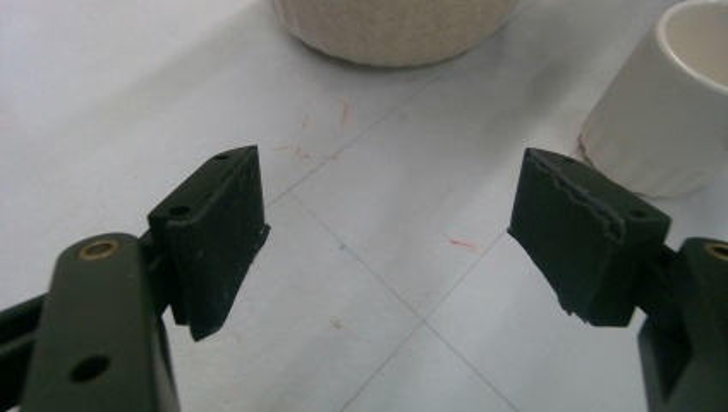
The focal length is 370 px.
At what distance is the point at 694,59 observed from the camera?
0.566 ft

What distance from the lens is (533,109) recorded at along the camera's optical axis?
22.1 cm

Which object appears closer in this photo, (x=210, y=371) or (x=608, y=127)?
(x=210, y=371)

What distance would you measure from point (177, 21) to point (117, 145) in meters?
0.113

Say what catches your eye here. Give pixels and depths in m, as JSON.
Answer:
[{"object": "cup", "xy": [667, 103], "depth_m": 0.149}]

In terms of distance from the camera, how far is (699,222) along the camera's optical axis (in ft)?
0.599

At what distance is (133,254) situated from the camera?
0.236 feet

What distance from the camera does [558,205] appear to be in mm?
89

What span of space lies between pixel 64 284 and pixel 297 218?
4.80 inches

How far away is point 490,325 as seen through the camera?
159 millimetres

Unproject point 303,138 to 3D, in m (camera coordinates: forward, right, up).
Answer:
(0.210, -0.034, 0.038)

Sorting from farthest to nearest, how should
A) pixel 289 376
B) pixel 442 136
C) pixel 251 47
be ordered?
pixel 251 47 → pixel 442 136 → pixel 289 376

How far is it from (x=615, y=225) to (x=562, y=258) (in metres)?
0.017

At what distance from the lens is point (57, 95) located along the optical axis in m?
0.227

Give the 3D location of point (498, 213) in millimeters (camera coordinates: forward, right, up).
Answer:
(186, 67, -4)

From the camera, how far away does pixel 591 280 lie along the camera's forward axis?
0.079 m

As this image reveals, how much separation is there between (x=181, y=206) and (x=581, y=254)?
0.087 m

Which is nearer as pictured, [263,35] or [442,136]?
[442,136]
